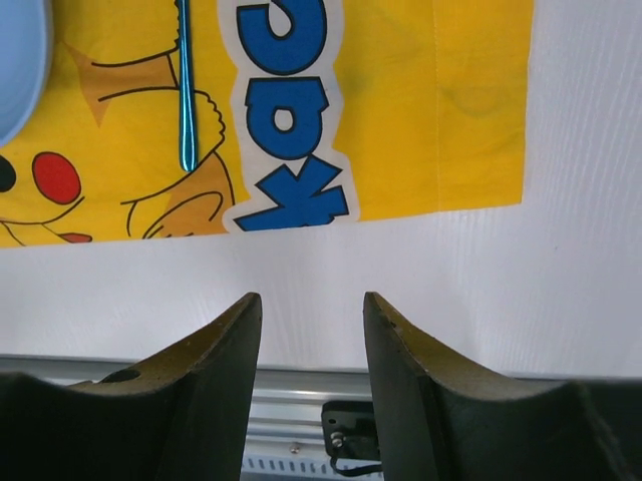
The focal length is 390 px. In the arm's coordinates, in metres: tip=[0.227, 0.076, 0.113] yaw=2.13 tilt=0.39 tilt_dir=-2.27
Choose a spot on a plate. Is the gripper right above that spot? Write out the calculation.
Plate: pixel (25, 19)
Where the gripper would land: (334, 197)
Gap right in the image ≈ -0.161 m
Gap up in the image ≈ 0.092 m
Image right, in the arm's axes = (cos(yaw), sin(yaw)) = (cos(2.13), sin(2.13)) = (-0.531, 0.848)
Image up, in the arm's axes = (-sin(yaw), cos(yaw)) = (-0.848, -0.531)
Move = gap right × image right + gap up × image up = -0.161 × (-0.531, 0.848) + 0.092 × (-0.848, -0.531) = (0.007, -0.185) m
Goal = tip + move = (0.227, 0.076) + (0.007, -0.185) = (0.234, -0.109) m
Length of the move = √(0.007² + (-0.185)²) = 0.185 m
Lined up (within 0.02 m)? 0.185 ≥ 0.02, so no
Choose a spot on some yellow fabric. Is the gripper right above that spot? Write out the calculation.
Yellow fabric: pixel (431, 72)
Where the gripper would land: (334, 197)
Gap right in the image ≈ 0.046 m
Gap up in the image ≈ 0.072 m
Image right, in the arm's axes = (cos(yaw), sin(yaw)) = (cos(2.13), sin(2.13)) = (-0.531, 0.848)
Image up, in the arm's axes = (-sin(yaw), cos(yaw)) = (-0.848, -0.531)
Move = gap right × image right + gap up × image up = 0.046 × (-0.531, 0.848) + 0.072 × (-0.848, -0.531) = (-0.085, 0.001) m
Goal = tip + move = (0.227, 0.076) + (-0.085, 0.001) = (0.142, 0.077) m
Length of the move = √((-0.085)² + 0.001²) = 0.085 m
Lined up (within 0.02 m)? 0.085 ≥ 0.02, so no
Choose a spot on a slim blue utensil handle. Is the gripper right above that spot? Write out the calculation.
Slim blue utensil handle: pixel (188, 140)
Where the gripper would land: (334, 197)
Gap right in the image ≈ -0.086 m
Gap up in the image ≈ 0.032 m
Image right, in the arm's axes = (cos(yaw), sin(yaw)) = (cos(2.13), sin(2.13)) = (-0.531, 0.848)
Image up, in the arm's axes = (-sin(yaw), cos(yaw)) = (-0.848, -0.531)
Move = gap right × image right + gap up × image up = -0.086 × (-0.531, 0.848) + 0.032 × (-0.848, -0.531) = (0.019, -0.090) m
Goal = tip + move = (0.227, 0.076) + (0.019, -0.090) = (0.246, -0.014) m
Length of the move = √(0.019² + (-0.090)²) = 0.092 m
Lined up (within 0.02 m)? 0.092 ≥ 0.02, so no
